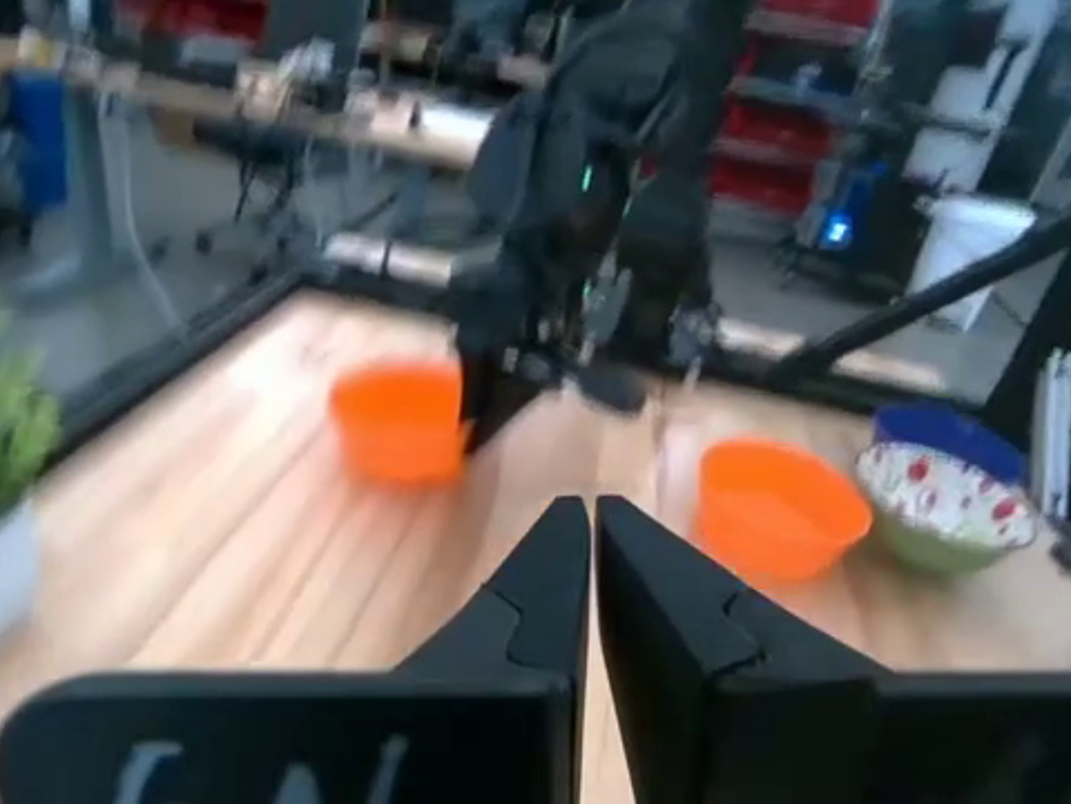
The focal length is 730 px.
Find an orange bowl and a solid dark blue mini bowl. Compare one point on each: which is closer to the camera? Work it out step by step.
Orange bowl: pixel (782, 510), depth ≈ 53.1 cm
Solid dark blue mini bowl: pixel (927, 425), depth ≈ 64.6 cm
Compare the depths: 53.1 < 64.6
Closer: orange bowl
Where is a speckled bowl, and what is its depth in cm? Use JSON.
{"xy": [940, 543], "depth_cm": 46.9}
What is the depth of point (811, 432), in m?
0.672
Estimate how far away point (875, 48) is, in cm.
373.9
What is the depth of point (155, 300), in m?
2.486
